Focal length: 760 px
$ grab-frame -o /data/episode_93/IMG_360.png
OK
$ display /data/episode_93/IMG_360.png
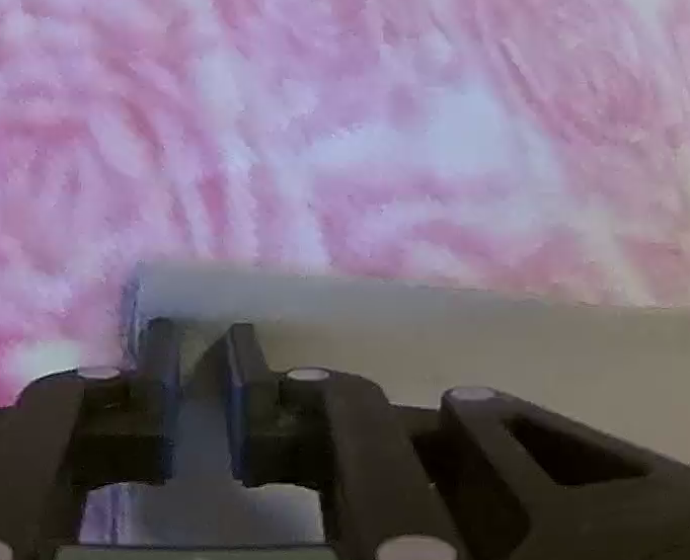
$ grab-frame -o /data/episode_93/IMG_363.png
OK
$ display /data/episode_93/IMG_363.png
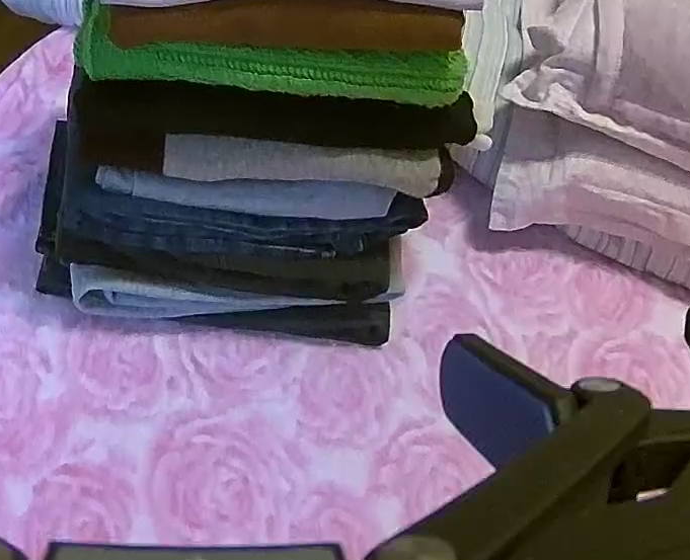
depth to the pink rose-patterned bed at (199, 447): 0.587 m.
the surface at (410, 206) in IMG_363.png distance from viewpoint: 0.606 m.
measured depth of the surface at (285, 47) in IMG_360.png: 0.209 m.
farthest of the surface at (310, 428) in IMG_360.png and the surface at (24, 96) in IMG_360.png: The surface at (24, 96) in IMG_360.png.
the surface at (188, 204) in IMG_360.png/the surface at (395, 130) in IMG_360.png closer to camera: The surface at (188, 204) in IMG_360.png.
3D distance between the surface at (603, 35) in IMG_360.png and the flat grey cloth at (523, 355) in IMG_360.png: 0.158 m.
